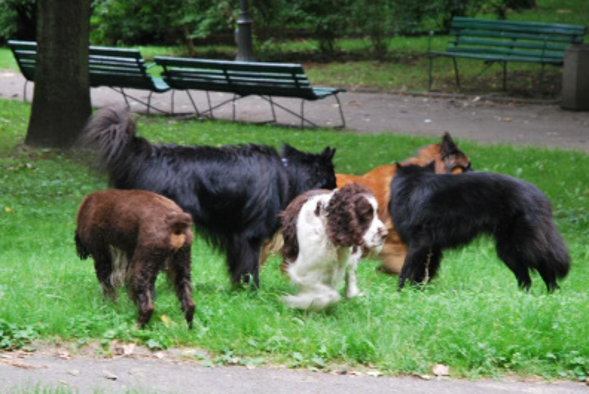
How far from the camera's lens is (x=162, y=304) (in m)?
6.75

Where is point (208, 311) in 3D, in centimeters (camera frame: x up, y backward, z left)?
(-76, -654, 57)

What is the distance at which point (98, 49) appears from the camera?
16.8 metres

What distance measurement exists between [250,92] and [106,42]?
10.0 m

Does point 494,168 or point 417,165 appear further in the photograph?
point 494,168

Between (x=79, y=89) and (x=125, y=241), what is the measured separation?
7.39 metres

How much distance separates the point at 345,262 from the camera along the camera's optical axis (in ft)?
21.2

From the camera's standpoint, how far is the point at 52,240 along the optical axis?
9236 mm

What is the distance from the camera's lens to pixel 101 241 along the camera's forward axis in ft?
20.8

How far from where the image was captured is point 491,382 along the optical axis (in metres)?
5.94

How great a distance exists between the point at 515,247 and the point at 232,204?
2206 millimetres

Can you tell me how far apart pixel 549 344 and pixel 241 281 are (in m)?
2.28

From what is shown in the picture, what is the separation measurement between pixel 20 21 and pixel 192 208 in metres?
21.0

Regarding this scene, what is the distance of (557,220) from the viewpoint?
10.6 meters

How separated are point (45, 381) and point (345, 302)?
89.8 inches

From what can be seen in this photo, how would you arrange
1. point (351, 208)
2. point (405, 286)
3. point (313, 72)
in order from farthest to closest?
point (313, 72)
point (405, 286)
point (351, 208)

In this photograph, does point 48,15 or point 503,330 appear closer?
point 503,330

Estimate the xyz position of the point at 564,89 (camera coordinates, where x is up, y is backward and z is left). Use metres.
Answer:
(1.87, -17.51, -4.71)

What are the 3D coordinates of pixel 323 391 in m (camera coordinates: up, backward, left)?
(-1.09, -5.55, -0.16)

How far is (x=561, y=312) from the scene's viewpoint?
6.60m

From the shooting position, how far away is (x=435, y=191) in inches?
299

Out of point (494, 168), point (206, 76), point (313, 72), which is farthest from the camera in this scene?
point (313, 72)

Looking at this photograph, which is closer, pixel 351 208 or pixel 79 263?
pixel 351 208
